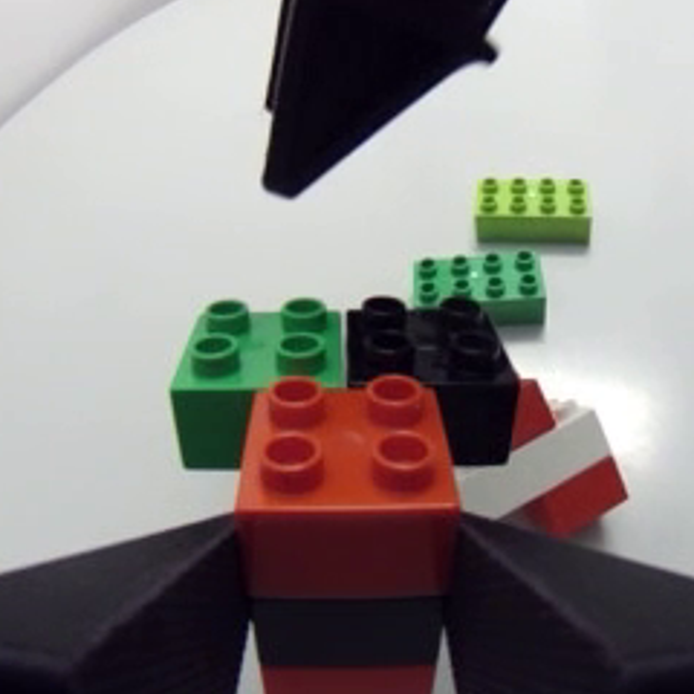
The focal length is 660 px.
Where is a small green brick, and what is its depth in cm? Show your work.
Position in the image: (493, 279)
Endpoints: (414, 289), (545, 289)
Size in the image = 545 - 414 = 131 px
Real size: about 6.2 cm
Distance from the camera = focal length * real size / size in the image = 660 * 6.2 / 131 = 31.2 cm
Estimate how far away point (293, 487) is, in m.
0.096
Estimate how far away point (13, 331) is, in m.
0.393
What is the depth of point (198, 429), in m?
0.124
